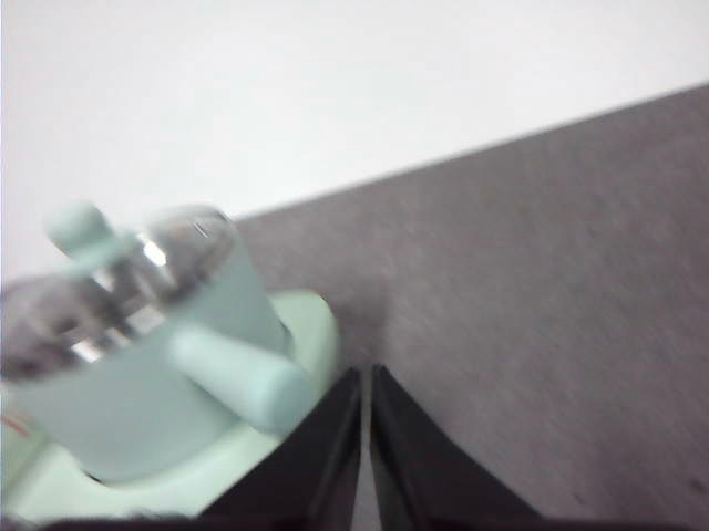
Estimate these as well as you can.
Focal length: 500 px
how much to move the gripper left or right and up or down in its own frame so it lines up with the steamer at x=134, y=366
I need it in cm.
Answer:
Left by 11.4 cm; down by 6.5 cm.
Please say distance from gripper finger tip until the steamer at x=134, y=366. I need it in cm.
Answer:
17.1 cm.
